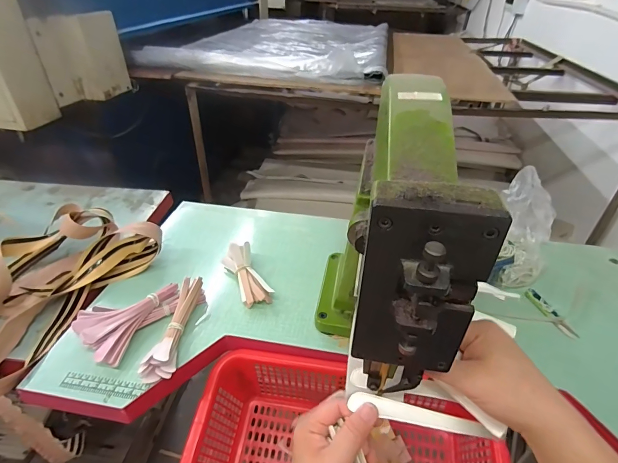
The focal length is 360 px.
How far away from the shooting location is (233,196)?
2.122 metres

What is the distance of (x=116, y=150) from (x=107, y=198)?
698mm

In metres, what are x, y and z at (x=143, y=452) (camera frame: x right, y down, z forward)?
(-0.481, 0.644, 1.031)

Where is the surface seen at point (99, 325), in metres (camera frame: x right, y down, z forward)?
(-0.311, 0.139, 0.525)

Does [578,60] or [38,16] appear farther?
[578,60]

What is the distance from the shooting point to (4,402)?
0.557 meters

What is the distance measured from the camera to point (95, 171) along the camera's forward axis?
147.2 centimetres

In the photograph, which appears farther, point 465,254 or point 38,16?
point 38,16

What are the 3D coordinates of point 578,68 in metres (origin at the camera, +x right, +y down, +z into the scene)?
(1.225, -0.741, 1.612)

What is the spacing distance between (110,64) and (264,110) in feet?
3.125

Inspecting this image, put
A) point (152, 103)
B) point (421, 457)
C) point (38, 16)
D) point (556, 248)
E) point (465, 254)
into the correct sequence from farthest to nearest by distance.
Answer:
1. point (152, 103)
2. point (38, 16)
3. point (556, 248)
4. point (421, 457)
5. point (465, 254)

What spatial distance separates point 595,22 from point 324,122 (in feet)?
4.811

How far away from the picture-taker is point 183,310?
0.572 m

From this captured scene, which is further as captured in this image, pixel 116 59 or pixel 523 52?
pixel 523 52

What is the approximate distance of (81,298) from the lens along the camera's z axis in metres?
0.616

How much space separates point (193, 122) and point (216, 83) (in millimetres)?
175

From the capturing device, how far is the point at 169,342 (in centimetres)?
51.8

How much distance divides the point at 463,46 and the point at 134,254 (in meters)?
1.860

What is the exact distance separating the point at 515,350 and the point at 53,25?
55.96 inches

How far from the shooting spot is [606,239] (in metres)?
1.306

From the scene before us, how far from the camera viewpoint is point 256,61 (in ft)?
4.302

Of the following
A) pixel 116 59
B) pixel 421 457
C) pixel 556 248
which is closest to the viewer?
pixel 421 457

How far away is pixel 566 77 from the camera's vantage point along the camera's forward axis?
5.487ft
